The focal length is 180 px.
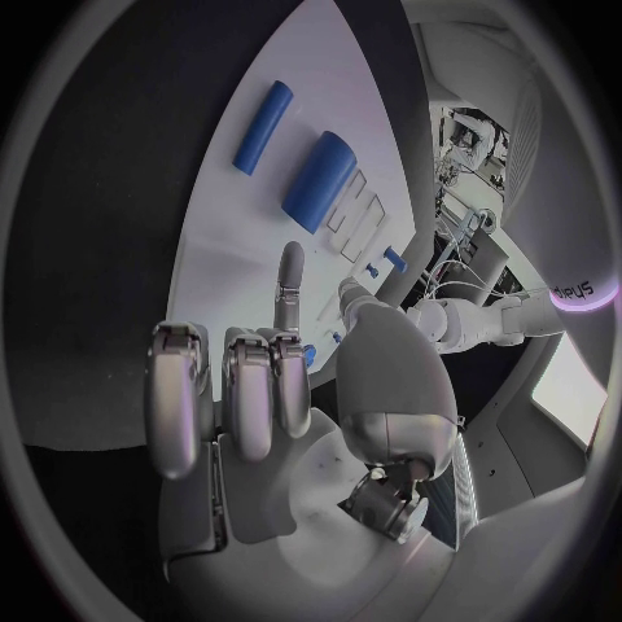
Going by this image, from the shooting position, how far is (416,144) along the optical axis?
0.180m

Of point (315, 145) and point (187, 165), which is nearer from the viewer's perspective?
point (187, 165)

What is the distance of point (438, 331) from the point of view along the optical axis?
13.33 inches

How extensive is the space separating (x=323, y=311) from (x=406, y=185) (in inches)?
8.46

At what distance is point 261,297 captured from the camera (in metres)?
0.186

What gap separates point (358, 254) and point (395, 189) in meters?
0.105

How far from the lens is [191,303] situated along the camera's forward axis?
135 millimetres

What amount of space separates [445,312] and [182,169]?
0.497m

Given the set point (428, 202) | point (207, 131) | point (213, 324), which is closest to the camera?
point (207, 131)

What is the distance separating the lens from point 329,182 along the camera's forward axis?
0.113 meters

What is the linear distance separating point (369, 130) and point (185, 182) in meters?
0.168

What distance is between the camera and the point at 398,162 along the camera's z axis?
0.595 ft

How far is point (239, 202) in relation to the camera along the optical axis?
0.114m

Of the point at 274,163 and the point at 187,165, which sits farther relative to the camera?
the point at 274,163

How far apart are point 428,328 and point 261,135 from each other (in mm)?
429

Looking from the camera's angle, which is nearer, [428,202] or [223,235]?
[223,235]

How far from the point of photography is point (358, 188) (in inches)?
6.15

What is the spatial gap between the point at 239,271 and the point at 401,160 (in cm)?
23.5

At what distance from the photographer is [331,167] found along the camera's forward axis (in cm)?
10.8

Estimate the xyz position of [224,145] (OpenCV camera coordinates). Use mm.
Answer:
(-52, -83, 84)

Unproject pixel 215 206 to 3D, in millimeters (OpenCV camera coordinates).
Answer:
(-64, -58, 105)

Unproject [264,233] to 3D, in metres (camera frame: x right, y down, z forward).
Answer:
(-0.036, -0.053, 0.144)

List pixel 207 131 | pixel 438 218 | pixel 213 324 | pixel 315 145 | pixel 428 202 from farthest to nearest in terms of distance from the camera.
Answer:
pixel 438 218, pixel 428 202, pixel 213 324, pixel 315 145, pixel 207 131
